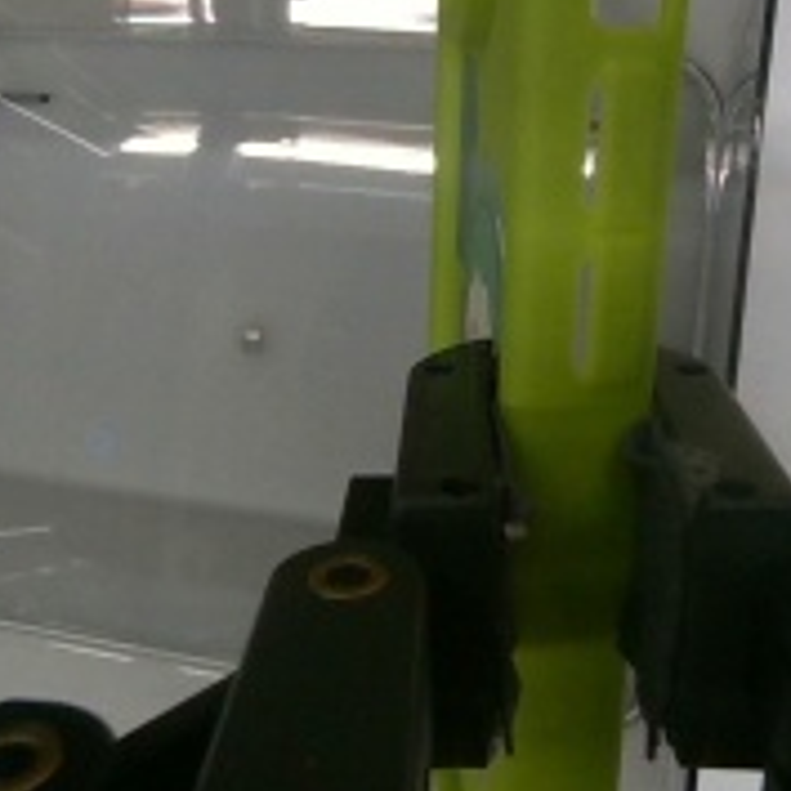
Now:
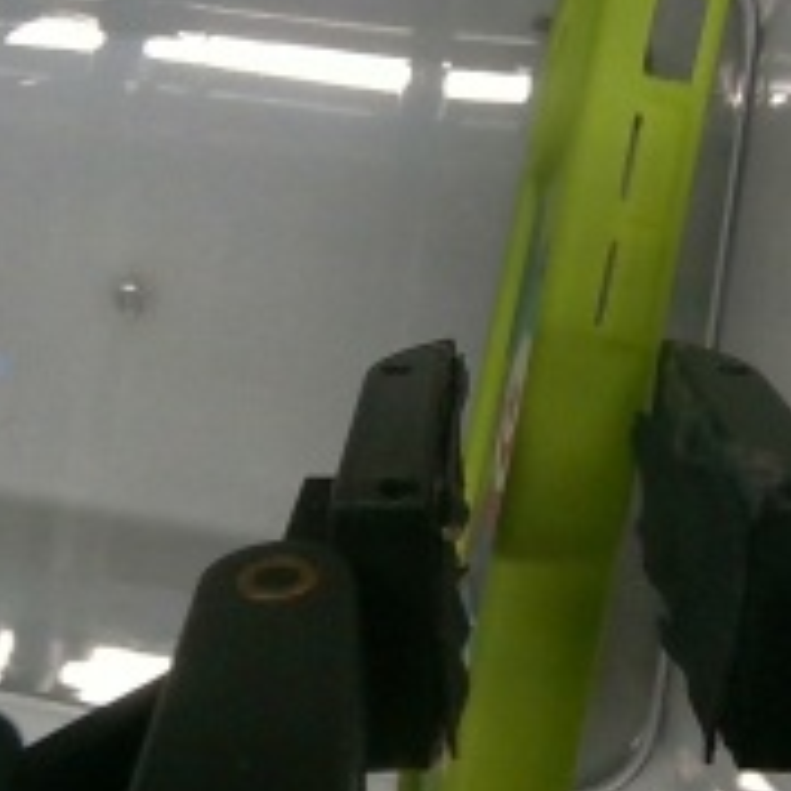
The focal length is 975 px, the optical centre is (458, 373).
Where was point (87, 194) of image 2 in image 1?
[219, 266]
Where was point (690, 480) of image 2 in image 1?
on the gripper
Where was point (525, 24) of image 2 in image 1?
hidden
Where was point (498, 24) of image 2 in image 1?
hidden
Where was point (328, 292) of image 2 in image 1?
[400, 334]
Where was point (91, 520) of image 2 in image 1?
[223, 514]
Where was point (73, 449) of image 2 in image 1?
[210, 459]
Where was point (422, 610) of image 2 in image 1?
on the gripper
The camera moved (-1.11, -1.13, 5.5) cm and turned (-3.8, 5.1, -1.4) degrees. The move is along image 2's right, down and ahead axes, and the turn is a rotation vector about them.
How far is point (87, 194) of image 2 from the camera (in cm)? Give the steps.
In image 1: (219, 266)
Lens distortion: small
With the camera's turn undone = (219, 266) rotated by (3.8, -5.1, 1.4) degrees = (125, 189)
Disparity in x = 125 - 87 = 38 px
Pixels from centre = 125 - 458 = -333 px
Depth = (focal length · move right - pixels from centre · move ahead) / disparity = (975 · (-1.11) - (-333) · 5.5) / 38 = (-1082.25 - (-1831.5)) / 38 = 749.25 / 38 = 19.7 cm
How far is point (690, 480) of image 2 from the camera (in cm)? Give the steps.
In image 1: it moves with the camera, so can't triangulate
Depth ≈ 8.3 cm
